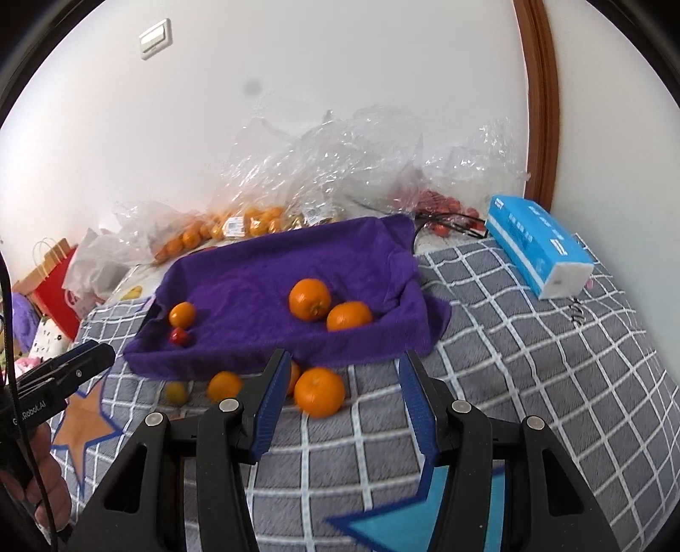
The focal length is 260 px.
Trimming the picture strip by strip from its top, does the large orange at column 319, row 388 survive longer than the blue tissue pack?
Yes
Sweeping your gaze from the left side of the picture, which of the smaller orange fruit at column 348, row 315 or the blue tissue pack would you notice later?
The blue tissue pack
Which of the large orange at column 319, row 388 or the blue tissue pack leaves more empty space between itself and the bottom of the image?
The blue tissue pack
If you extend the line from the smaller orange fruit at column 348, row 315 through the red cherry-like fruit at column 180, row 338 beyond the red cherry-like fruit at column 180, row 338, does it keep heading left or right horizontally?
Left
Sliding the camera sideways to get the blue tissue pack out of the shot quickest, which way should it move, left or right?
Left
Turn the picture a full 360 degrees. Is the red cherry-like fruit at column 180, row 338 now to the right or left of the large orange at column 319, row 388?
Left
